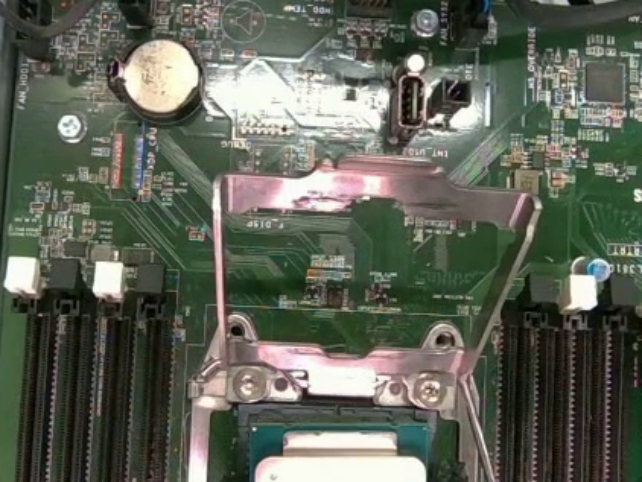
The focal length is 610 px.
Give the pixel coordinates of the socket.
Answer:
[323, 388]

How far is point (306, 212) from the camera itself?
0.164 m

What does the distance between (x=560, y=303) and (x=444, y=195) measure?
0.041 metres

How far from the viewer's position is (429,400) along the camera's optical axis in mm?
159

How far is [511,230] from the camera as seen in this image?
16.8 cm

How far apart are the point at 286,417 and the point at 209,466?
0.025 m

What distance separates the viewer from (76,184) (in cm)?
16.1

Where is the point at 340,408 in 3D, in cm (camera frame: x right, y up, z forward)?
(0.5, -4.3, 15.6)

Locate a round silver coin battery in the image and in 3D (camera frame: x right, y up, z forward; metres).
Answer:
(158, 78), at (-0.043, 0.043, 0.159)

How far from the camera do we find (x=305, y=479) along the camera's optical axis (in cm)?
14.6

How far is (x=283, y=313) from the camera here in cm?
16.2

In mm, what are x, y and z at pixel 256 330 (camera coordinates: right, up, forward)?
(-17, -24, 160)

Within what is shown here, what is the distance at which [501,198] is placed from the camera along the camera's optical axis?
0.553ft

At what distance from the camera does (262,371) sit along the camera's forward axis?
0.155m

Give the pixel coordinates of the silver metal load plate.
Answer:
(279, 204)

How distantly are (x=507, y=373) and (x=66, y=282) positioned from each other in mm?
116

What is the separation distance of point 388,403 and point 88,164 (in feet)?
0.336
